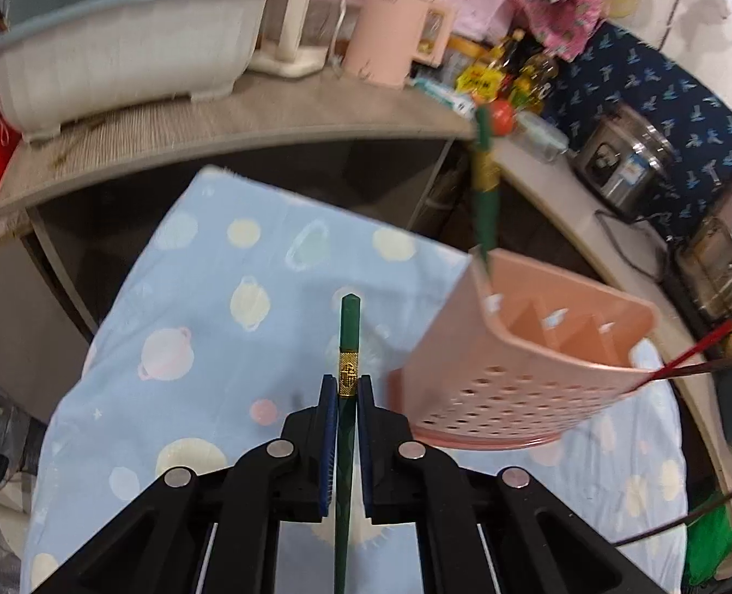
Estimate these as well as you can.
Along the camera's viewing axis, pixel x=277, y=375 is 24.2 centimetres out.
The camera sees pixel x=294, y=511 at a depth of 6.4 centimetres.
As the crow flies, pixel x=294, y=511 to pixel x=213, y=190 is 34.5 centimetres.
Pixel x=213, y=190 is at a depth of 32.7 centimetres.
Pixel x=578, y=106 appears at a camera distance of 84.5 centimetres.
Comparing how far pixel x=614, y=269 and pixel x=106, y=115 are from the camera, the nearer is pixel x=106, y=115.
